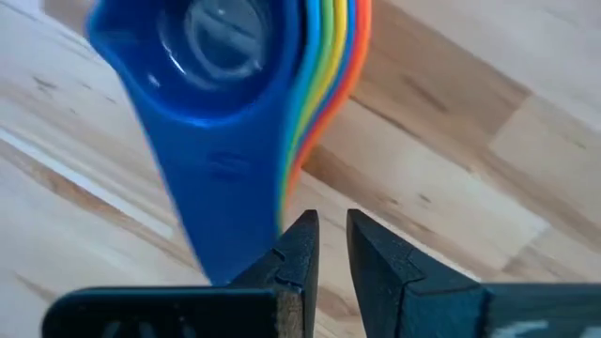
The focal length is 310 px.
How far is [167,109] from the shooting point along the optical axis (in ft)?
0.291

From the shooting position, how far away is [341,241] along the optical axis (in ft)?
0.563

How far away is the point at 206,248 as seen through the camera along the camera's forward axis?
4.43 inches

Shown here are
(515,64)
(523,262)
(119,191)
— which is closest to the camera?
(515,64)

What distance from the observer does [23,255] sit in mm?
221

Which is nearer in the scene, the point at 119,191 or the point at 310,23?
the point at 310,23

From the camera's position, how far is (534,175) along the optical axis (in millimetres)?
143

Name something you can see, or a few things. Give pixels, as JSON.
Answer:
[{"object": "stacked handles", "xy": [285, 199]}]

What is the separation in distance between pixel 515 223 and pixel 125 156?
217 millimetres

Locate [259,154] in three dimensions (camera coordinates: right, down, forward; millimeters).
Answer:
(-13, -4, 88)

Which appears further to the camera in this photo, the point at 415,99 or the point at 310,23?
the point at 415,99

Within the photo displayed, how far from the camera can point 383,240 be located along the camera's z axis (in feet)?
0.260

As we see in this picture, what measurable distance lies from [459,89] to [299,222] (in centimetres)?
10.0

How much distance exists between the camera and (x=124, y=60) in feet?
0.283

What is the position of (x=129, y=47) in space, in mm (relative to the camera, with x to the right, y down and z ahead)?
(-51, -35, 87)

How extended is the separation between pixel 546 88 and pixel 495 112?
0.070ft

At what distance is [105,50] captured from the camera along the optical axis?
8.4cm

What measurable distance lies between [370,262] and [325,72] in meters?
0.051
